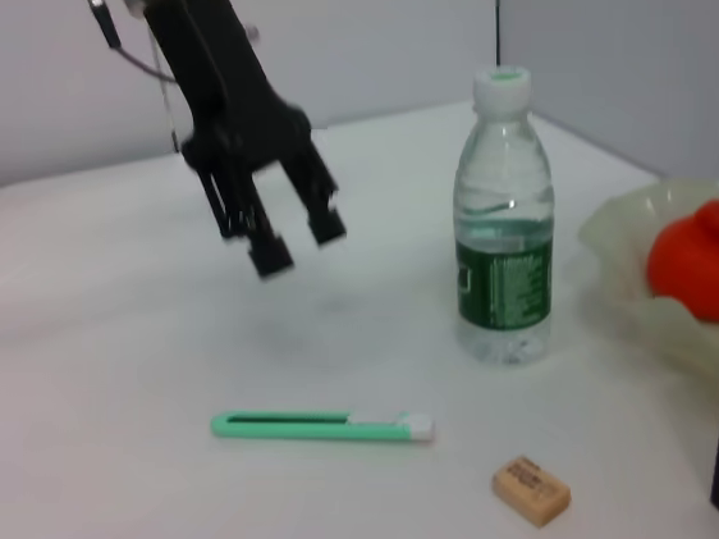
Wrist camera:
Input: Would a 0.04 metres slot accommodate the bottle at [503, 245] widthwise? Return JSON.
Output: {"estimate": false}
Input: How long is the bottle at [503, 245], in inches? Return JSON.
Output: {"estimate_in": 7.1}
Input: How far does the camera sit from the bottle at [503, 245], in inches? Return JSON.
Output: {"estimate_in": 17.5}
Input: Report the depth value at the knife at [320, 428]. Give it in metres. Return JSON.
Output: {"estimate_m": 0.429}
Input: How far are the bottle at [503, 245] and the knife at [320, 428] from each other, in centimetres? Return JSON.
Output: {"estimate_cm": 14.5}
